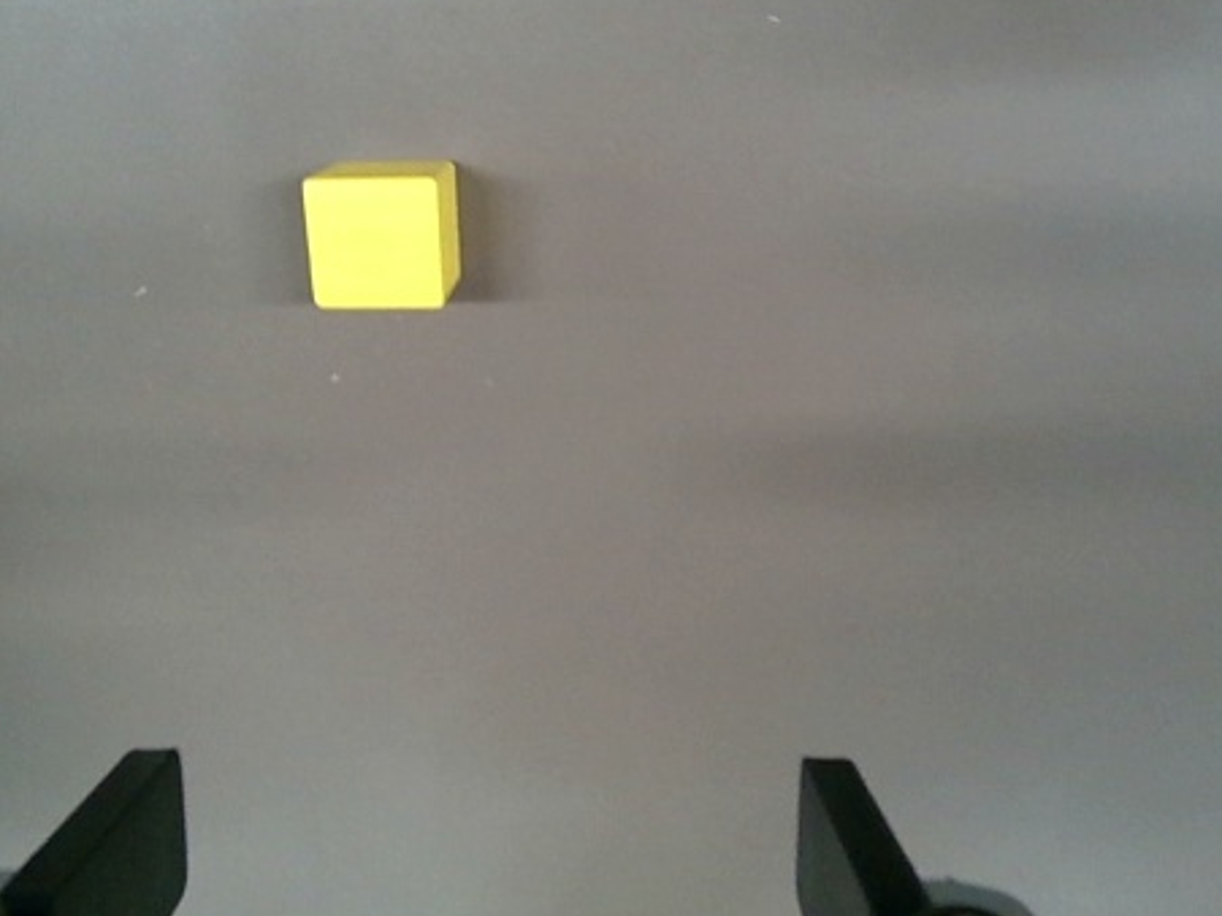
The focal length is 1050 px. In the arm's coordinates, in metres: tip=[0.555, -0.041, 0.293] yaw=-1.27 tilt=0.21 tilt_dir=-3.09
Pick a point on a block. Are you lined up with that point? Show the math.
Block: at (380, 237)
Spot straight below the gripper: (571, 322)
Offset right in the picture ~ -0.068 m
Offset up in the picture ~ 0.046 m
Picture right, in the arm's axes = (cos(yaw), sin(yaw)) = (cos(-1.27), sin(-1.27)) = (0.296, -0.955)
Picture up, in the arm's axes = (-sin(yaw), cos(yaw)) = (0.955, 0.296)
Move = offset right * picture right + offset up * picture up = -0.068 * (0.296, -0.955) + 0.046 * (0.955, 0.296) = (0.024, 0.079) m
New position = tip + move = (0.555, -0.041) + (0.024, 0.079) = (0.579, 0.038) m
Length of the move = sqrt(0.024**2 + 0.079**2) = 0.083 m
Lined up (within 0.02 m)? 0.083 >= 0.02, so no
